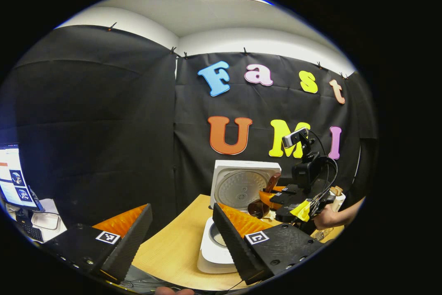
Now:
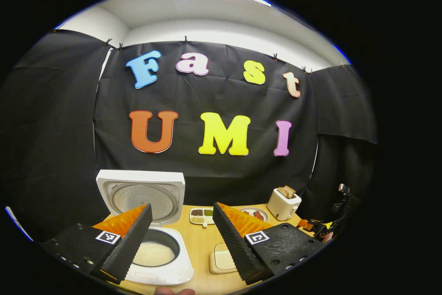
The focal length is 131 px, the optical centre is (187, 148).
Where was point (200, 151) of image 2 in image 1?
[270, 153]
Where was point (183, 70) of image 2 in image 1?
[251, 80]
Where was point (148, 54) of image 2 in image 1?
[216, 64]
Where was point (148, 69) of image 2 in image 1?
[220, 78]
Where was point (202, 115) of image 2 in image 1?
[272, 122]
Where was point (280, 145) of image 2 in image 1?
[333, 149]
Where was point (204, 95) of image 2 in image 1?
[272, 104]
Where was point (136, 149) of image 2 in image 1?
[214, 150]
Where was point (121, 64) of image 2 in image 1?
[192, 73]
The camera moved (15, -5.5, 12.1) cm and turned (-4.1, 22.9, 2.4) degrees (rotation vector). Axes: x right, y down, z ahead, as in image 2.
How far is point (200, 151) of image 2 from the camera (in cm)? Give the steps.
Same point in image 1: (270, 153)
Lens distortion: too large to triangulate
Depth by eye ~ 82.8 cm
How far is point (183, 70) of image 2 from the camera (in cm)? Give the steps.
Same point in image 1: (251, 80)
Lens distortion: too large to triangulate
Depth by eye ~ 73.0 cm
